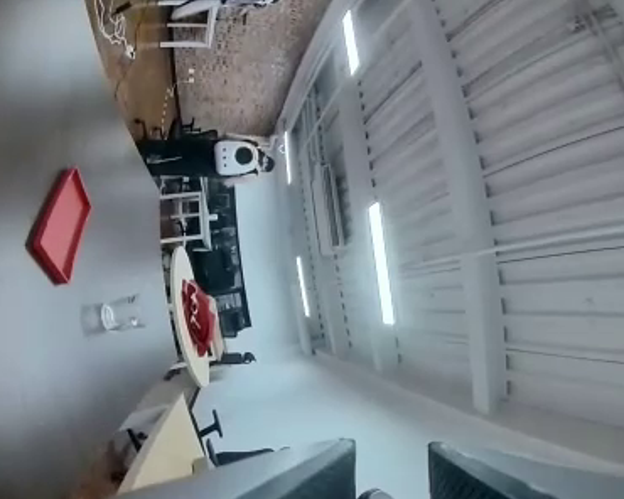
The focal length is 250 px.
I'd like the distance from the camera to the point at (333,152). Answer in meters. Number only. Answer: 5.21
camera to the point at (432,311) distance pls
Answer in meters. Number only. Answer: 2.72
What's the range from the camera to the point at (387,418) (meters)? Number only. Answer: 2.21
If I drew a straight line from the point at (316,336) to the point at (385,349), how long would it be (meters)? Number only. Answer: 2.55
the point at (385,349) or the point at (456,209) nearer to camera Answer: point at (456,209)
